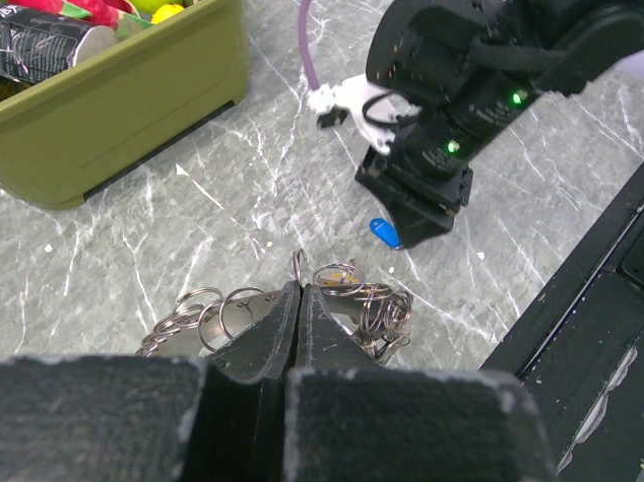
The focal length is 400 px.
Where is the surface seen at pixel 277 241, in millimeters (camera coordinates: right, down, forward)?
(-51, 0, 465)

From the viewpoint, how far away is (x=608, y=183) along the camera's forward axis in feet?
1.67

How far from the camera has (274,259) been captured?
45.4 centimetres

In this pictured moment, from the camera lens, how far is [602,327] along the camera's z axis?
0.42 m

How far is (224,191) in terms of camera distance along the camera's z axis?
0.50 metres

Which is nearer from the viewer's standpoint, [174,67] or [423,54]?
[423,54]

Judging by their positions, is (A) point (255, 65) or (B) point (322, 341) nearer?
(B) point (322, 341)

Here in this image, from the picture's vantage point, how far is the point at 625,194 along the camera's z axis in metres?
0.50

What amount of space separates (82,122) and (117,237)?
0.13m

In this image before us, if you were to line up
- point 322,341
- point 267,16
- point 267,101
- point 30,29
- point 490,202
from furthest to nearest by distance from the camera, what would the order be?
1. point 267,16
2. point 267,101
3. point 490,202
4. point 30,29
5. point 322,341

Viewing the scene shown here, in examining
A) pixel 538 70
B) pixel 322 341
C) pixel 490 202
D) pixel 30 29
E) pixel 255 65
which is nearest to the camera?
pixel 322 341

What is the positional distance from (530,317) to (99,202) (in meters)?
0.52

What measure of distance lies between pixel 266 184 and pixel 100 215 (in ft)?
0.68

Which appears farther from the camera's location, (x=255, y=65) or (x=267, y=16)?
(x=267, y=16)

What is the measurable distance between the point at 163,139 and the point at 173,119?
1.21 inches

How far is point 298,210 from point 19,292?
32.3 cm

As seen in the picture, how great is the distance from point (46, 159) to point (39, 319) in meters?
0.17

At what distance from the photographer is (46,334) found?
411mm

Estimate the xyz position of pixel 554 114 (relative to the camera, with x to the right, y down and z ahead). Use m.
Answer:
(0.332, -0.181, 0.565)

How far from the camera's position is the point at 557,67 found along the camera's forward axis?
226mm

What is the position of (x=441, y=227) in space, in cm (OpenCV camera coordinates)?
(11.1, -1.2, 36.9)

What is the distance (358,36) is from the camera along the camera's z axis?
0.64m

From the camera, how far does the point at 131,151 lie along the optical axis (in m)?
0.48
